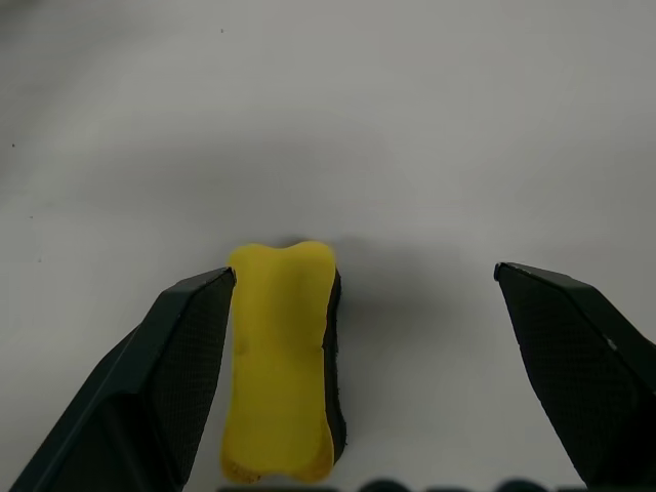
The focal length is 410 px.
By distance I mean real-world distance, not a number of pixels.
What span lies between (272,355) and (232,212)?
0.066 metres

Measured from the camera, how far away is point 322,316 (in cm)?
13.1

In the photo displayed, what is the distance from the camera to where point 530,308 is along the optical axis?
8.8 cm

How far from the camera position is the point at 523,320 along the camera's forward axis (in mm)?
92

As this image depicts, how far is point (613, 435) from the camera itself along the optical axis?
0.064 m

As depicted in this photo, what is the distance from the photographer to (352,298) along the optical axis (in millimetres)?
151

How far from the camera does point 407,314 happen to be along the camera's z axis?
0.146 meters

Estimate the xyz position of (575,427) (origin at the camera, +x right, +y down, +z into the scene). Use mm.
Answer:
(46, 33, 73)

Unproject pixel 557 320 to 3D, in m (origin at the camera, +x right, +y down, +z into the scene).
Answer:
(0.045, 0.014, 0.078)

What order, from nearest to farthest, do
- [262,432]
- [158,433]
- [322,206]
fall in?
1. [158,433]
2. [262,432]
3. [322,206]

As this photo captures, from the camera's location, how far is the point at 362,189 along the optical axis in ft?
0.544

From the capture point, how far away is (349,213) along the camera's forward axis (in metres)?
0.163

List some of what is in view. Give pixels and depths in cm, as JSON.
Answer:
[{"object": "eraser", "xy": [282, 359], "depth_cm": 12.7}]

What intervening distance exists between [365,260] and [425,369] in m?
0.045

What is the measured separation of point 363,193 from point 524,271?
84 mm

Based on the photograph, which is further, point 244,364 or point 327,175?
point 327,175
